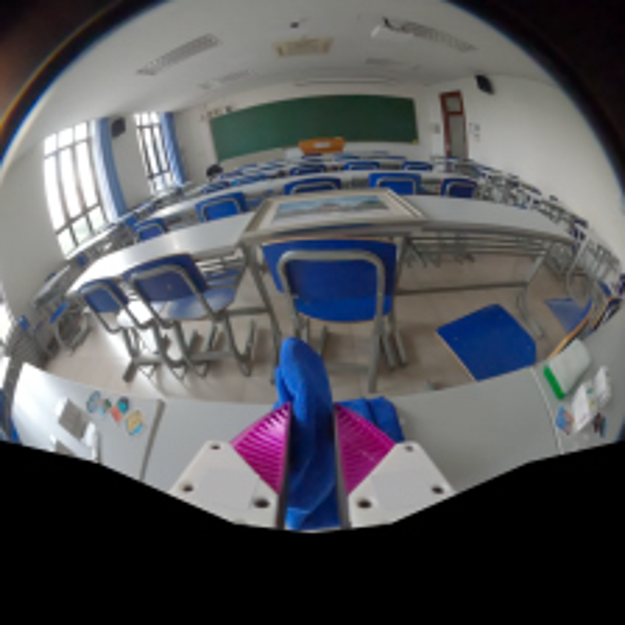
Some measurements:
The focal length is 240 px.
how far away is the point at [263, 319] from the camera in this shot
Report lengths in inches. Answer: approximately 66.7 in
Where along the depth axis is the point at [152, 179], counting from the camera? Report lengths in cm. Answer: approximately 437.7 cm
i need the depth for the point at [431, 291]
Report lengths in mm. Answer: approximately 1320 mm
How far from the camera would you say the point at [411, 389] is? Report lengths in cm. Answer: approximately 112.7 cm
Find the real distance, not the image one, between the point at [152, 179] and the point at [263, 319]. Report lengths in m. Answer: approximately 5.629 m
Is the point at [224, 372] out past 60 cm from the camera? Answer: yep
